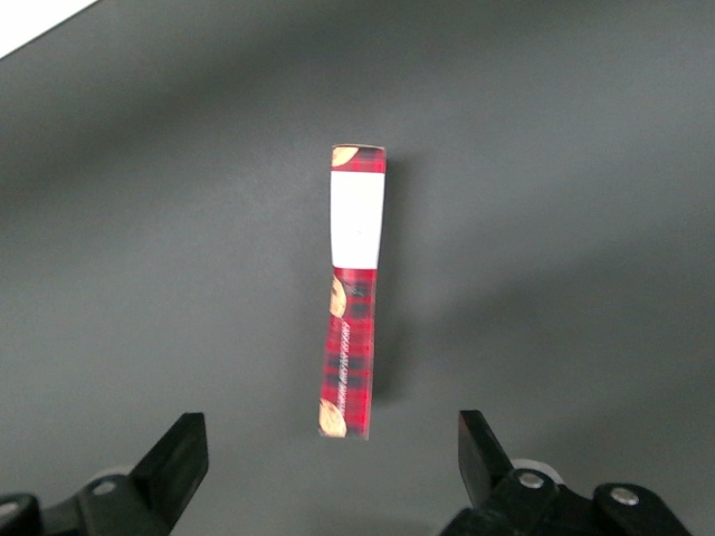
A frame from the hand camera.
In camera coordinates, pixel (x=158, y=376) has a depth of 41.8 cm.
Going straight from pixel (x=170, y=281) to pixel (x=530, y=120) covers 34.8 cm.
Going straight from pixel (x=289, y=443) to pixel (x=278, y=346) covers 10.0 cm.
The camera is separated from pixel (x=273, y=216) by 38.7 cm.
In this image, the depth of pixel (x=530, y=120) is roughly 36.0 cm.
